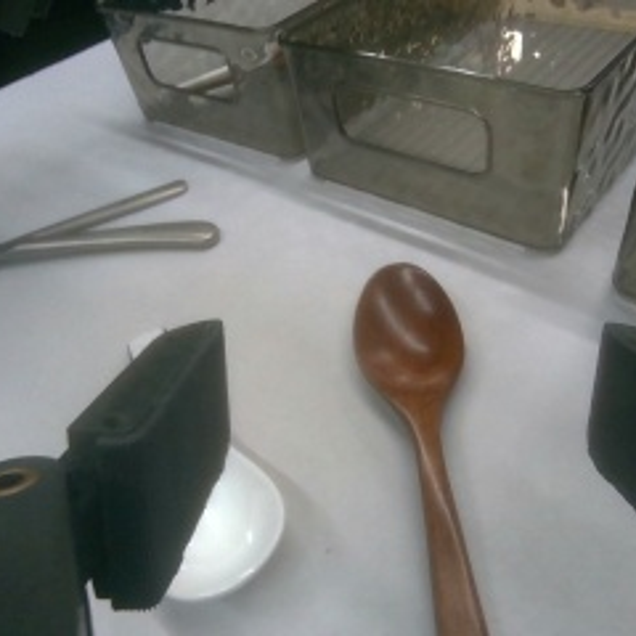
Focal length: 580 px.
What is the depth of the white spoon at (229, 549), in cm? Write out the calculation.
Physical size ≈ 4.0 cm
Edges: (209, 598), (264, 471)
Size in the image = √((264 − 209)² + (598 − 471)²) = 138 px
Depth = focal length × physical size / size in the image = 580 × 4.0 / 138 = 16.8 cm
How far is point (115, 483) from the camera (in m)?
0.065
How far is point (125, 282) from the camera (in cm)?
28.4
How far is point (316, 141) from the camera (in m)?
0.305
